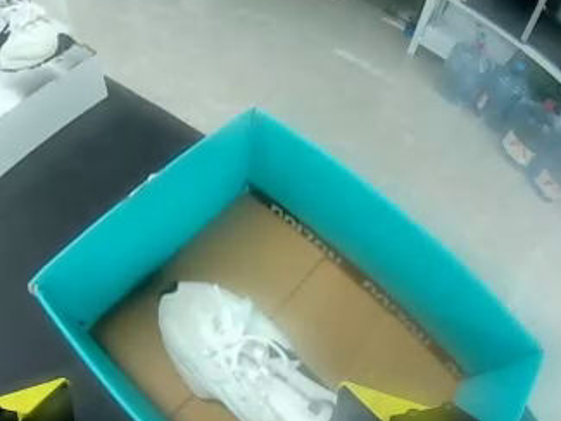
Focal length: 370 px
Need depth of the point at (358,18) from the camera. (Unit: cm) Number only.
255.6
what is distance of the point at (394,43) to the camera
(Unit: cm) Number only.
240.9
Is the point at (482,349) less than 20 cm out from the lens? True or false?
False.
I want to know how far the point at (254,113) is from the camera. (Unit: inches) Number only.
15.0
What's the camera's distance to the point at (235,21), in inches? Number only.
88.8
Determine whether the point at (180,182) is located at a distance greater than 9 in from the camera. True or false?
True.
